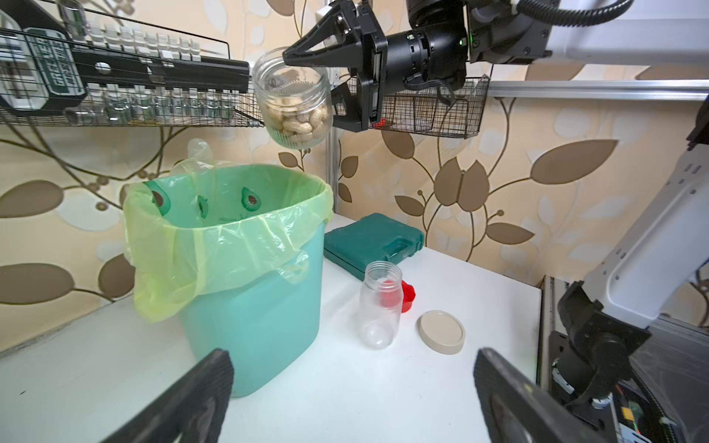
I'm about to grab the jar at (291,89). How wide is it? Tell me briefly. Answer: Around 8.2 cm across.
